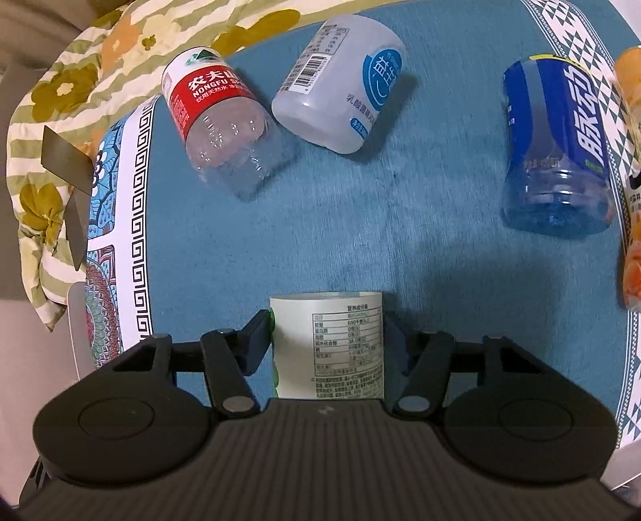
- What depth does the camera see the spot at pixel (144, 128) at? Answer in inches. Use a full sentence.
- The estimated depth of the spot at pixel (144, 128) from the camera is 10.8 inches.
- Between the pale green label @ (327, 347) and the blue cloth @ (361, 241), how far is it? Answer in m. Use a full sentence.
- As the crow flies, the blue cloth @ (361, 241) to the pale green label @ (327, 347) is 0.087 meters.
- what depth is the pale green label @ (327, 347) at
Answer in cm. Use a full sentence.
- The depth of the pale green label @ (327, 347) is 11.4 centimeters.
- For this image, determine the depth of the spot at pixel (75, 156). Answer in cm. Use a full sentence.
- The spot at pixel (75, 156) is at a depth of 56.5 centimeters.
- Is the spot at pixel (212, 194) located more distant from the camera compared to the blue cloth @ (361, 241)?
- Yes
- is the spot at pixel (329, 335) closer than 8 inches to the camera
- Yes
